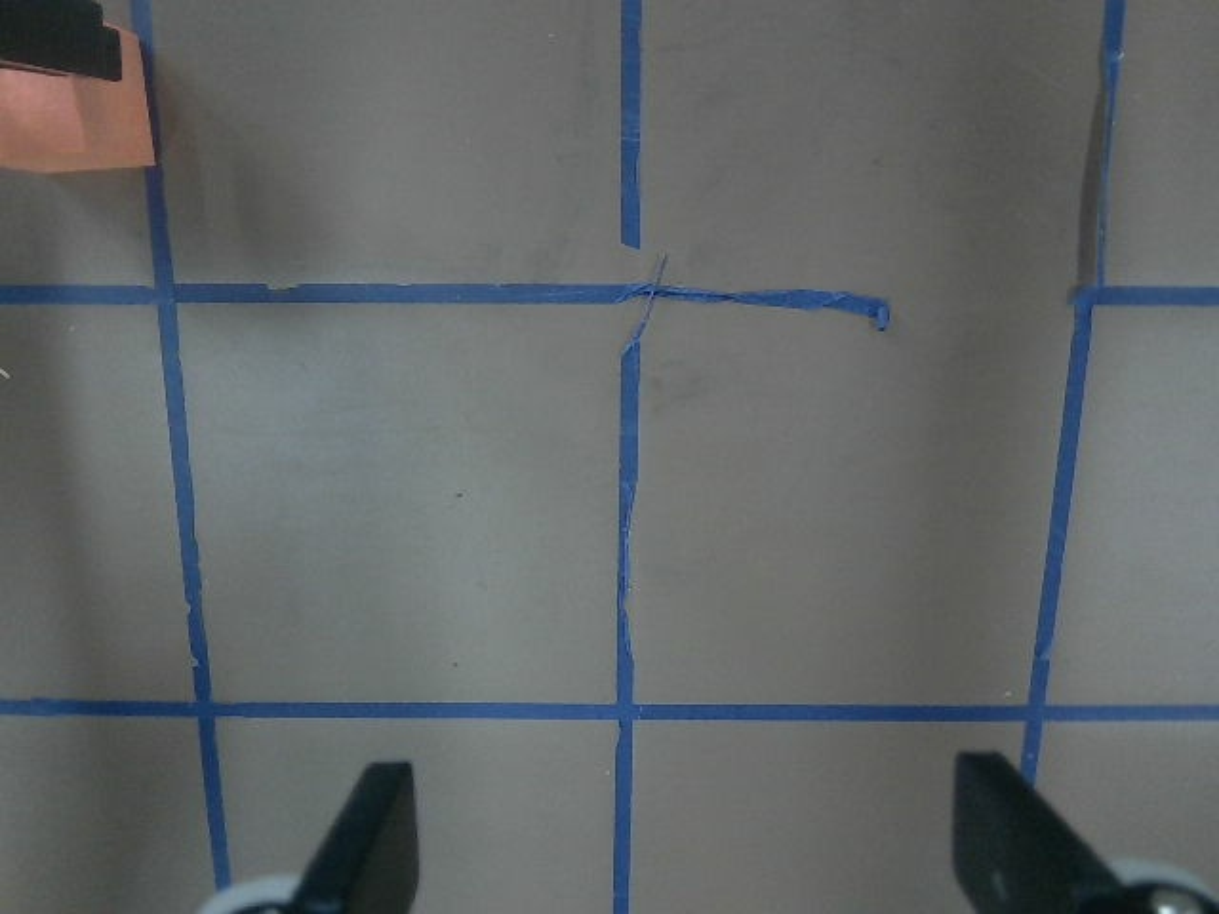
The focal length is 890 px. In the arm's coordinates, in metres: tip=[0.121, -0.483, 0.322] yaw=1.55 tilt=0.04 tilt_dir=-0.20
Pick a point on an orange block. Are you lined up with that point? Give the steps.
Orange block: at (61, 122)
Where the gripper would land: (640, 472)
Error right in the image ≈ -0.262 m
Error up in the image ≈ 0.180 m
Image right, in the arm's axes = (cos(yaw), sin(yaw)) = (cos(1.55), sin(1.55)) = (0.021, 1.000)
Image up, in the arm's axes = (-sin(yaw), cos(yaw)) = (-1.000, 0.021)
Move = error right × image right + error up × image up = -0.262 × (0.021, 1.000) + 0.180 × (-1.000, 0.021) = (-0.186, -0.258) m
New position = tip + move = (0.121, -0.483) + (-0.186, -0.258) = (-0.065, -0.741) m
Length of the move = √((-0.186)² + (-0.258)²) = 0.318 m
Lined up (within 0.02 m)? 0.318 ≥ 0.02, so no
